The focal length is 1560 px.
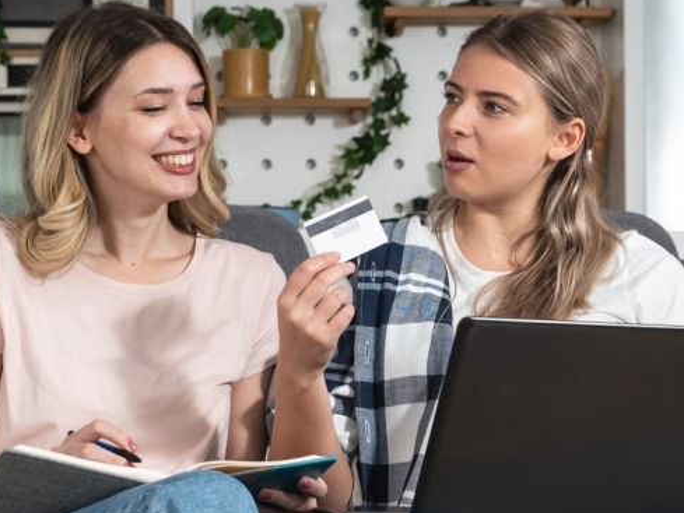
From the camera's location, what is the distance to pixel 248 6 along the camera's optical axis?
16.9ft

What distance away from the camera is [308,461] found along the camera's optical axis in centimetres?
142

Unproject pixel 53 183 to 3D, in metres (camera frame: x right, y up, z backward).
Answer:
(-0.35, 0.09, -1.86)

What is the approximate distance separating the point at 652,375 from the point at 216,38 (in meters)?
3.84

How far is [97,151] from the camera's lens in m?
1.86

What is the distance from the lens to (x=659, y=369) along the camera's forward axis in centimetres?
144

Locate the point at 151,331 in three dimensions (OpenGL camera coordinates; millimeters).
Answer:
(-229, -91, -1868)

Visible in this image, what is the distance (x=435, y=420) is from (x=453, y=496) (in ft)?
0.28

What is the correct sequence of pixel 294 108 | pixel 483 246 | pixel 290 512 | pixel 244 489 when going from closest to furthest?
pixel 244 489 → pixel 290 512 → pixel 483 246 → pixel 294 108

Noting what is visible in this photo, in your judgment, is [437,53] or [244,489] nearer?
[244,489]

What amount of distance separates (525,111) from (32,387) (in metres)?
0.70

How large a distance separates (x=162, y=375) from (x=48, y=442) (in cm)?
16

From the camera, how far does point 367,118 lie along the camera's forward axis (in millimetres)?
5246

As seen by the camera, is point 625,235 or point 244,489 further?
point 625,235

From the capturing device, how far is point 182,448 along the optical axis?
72.1 inches

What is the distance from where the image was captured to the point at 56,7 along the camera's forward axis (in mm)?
4748

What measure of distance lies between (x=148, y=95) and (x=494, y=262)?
1.68 feet

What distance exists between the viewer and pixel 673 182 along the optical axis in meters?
4.92

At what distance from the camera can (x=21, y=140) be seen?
6.29ft

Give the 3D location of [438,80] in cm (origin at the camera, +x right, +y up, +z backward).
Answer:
(32, 59, -524)

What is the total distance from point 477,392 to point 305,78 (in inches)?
146

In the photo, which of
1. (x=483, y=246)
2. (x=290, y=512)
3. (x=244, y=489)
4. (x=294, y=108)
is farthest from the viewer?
(x=294, y=108)

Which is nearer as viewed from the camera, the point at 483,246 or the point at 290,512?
the point at 290,512
